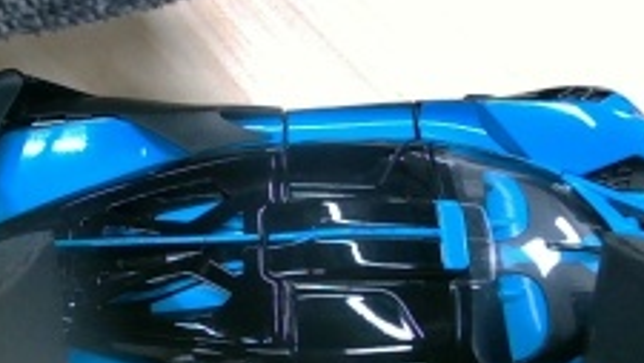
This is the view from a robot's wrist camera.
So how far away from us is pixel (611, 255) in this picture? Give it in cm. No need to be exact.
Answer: 9 centimeters
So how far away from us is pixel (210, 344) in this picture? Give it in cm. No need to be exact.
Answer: 9 centimeters
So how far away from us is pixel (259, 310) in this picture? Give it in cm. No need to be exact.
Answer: 9 centimeters
